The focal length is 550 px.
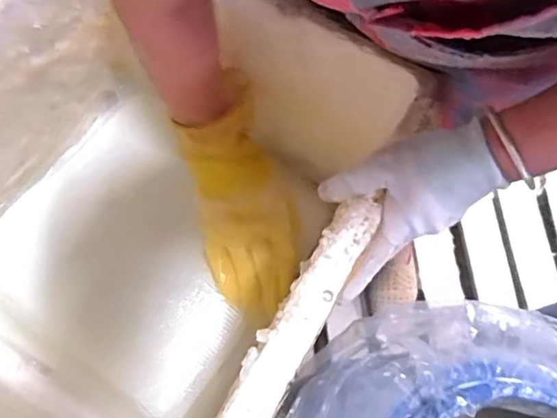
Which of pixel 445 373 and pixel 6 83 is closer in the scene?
pixel 6 83

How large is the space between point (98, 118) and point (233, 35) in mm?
274

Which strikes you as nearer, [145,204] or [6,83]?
[6,83]

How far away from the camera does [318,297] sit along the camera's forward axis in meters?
0.405

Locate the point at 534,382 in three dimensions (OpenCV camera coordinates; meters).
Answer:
(0.264, 0.181, 0.623)

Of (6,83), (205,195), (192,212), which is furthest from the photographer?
(192,212)

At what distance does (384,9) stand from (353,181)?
175 millimetres

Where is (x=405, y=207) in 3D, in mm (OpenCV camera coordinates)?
(92, -2, 423)

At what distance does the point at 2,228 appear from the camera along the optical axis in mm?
627

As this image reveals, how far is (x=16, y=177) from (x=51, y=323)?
6.94 inches

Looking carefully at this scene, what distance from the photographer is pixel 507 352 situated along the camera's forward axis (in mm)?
648

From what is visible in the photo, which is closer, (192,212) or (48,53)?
(48,53)

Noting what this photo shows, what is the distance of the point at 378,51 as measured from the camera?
480 mm

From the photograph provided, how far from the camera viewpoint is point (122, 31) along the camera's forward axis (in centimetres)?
65.2

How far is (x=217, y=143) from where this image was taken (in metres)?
0.562

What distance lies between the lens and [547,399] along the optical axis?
1.992 ft

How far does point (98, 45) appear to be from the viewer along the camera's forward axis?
2.047 feet

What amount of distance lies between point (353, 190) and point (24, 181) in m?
0.416

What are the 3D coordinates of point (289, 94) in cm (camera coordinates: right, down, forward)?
(0.8, -12.0, 57.0)

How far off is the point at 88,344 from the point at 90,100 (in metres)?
0.305

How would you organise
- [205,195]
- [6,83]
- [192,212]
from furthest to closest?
[192,212]
[205,195]
[6,83]

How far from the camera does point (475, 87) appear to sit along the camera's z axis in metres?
0.492

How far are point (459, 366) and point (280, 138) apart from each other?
1.054 ft
